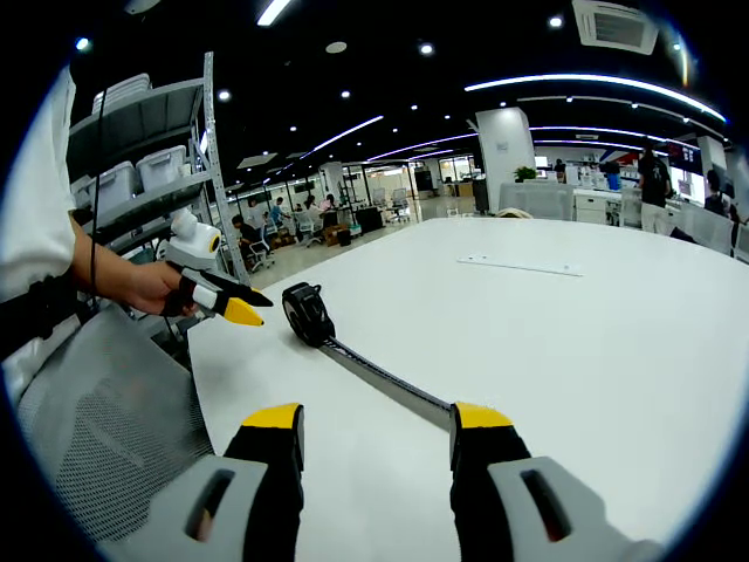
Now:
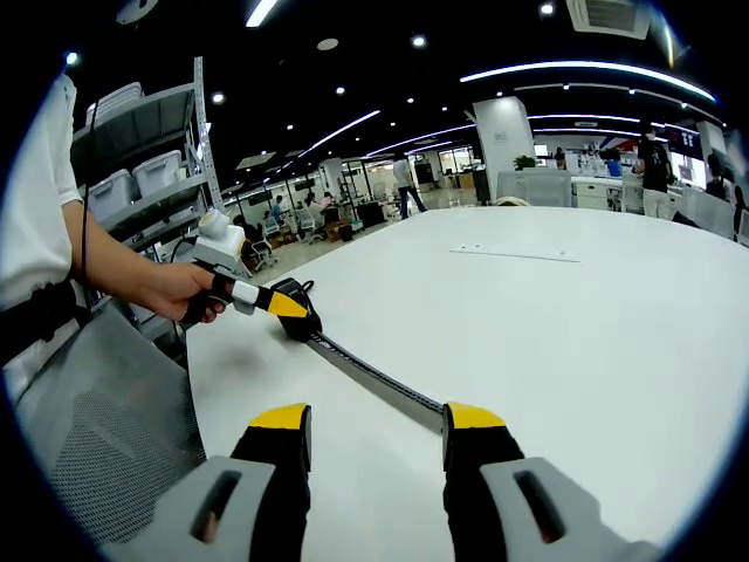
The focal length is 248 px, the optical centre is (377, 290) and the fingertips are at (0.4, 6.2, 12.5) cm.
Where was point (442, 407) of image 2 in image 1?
[449, 407]
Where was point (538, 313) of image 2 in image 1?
[545, 324]
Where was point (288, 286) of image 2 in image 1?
[303, 291]
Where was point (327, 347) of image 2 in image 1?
[341, 352]
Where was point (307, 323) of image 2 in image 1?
[320, 329]
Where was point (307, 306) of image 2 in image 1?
[321, 311]
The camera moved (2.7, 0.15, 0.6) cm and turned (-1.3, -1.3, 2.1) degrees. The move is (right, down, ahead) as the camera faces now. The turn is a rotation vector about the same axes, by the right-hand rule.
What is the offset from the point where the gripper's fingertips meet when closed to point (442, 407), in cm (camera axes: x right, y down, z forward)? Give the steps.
In image 1: (449, 407)
Lens distortion: too large to triangulate
Depth ≈ 18.0 cm
Right of the camera ≈ 5.2 cm
Down from the camera ≈ 9.5 cm
Offset = (right, down, depth) − fingertips = (5.2, 9.5, 18.0) − (0.4, 6.2, 12.5) = (4.8, 3.3, 5.5) cm
Would the fingertips close on that exact spot? no
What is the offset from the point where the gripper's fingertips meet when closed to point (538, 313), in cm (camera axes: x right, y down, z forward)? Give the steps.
In image 1: (545, 324)
Lens distortion: too large to triangulate
Depth ≈ 26.5 cm
Right of the camera ≈ 20.3 cm
Down from the camera ≈ 2.9 cm
Offset = (right, down, depth) − fingertips = (20.3, 2.9, 26.5) − (0.4, 6.2, 12.5) = (19.9, -3.3, 14.0) cm
Would the fingertips close on that exact spot? no
